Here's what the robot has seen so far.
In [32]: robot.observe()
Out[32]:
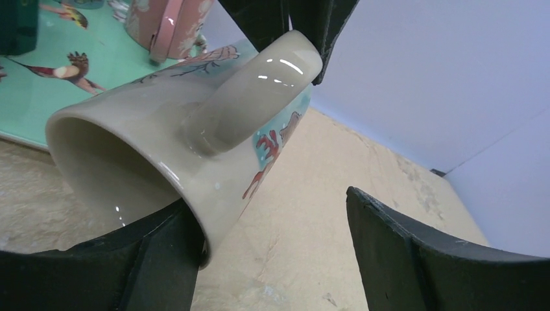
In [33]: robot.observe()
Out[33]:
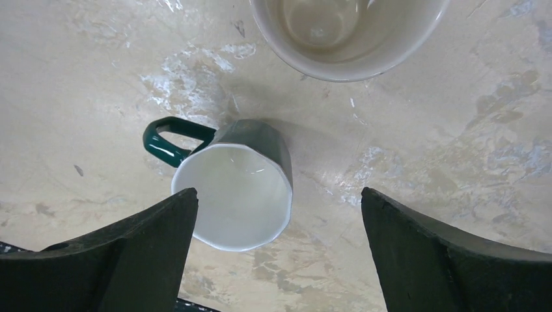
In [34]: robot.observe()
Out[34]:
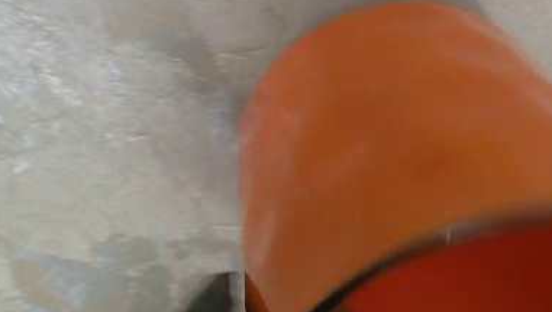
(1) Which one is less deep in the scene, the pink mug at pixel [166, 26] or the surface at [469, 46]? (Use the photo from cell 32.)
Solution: The nearer one is the pink mug at pixel [166, 26].
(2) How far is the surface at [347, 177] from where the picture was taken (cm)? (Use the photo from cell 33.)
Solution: About 30.6 centimetres from the camera.
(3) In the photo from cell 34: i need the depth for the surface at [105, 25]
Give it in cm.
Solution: The depth is 16.0 centimetres.
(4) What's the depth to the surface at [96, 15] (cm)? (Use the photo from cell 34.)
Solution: Somewhere near 15.9 centimetres.
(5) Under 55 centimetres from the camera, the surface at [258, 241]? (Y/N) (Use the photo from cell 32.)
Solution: Y
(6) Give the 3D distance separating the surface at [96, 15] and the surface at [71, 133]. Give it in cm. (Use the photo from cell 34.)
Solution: Approximately 3.4 centimetres.
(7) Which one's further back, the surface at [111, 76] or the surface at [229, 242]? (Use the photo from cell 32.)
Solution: I think the surface at [111, 76].
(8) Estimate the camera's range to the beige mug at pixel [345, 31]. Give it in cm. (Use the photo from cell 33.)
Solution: Roughly 25.4 centimetres from the viewpoint.
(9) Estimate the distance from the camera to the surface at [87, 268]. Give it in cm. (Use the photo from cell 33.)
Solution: I'd say 6.4 centimetres.
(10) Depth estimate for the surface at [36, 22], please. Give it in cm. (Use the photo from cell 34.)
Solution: It's 15.7 centimetres away.
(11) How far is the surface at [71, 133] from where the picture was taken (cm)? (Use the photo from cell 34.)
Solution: The surface at [71, 133] sits about 17.3 centimetres away.
